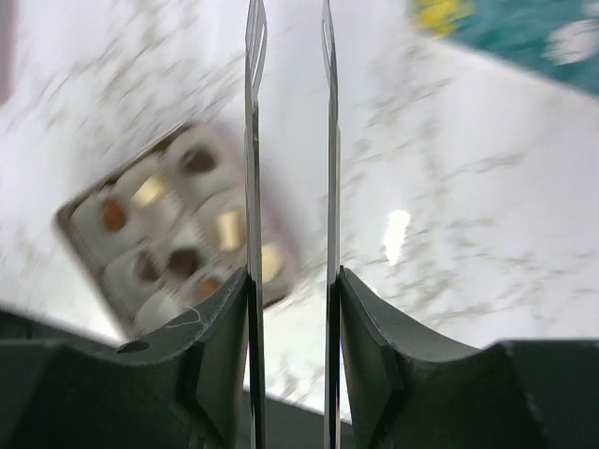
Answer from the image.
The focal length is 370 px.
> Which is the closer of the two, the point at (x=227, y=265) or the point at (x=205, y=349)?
point at (x=205, y=349)
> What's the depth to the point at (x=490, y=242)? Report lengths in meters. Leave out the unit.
0.338
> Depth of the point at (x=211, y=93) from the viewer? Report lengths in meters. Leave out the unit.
0.360
